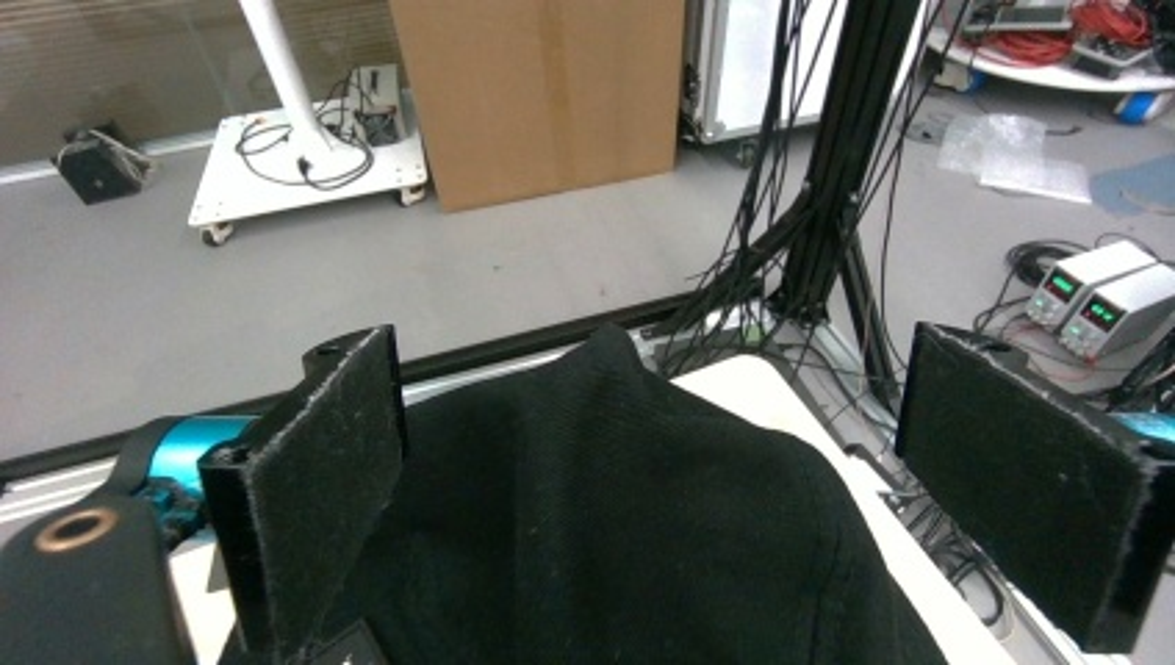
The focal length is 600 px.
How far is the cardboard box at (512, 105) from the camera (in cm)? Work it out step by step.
True span ≈ 72.6 cm
Endpoints: (417, 105), (674, 105)
Apparent span = 674 - 417 = 257 px
Distance from the camera = focal length · true span / apparent span = 600 · 72.6 / 257 = 169.5 cm
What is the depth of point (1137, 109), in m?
2.007
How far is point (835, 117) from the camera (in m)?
1.082
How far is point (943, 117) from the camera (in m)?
2.121
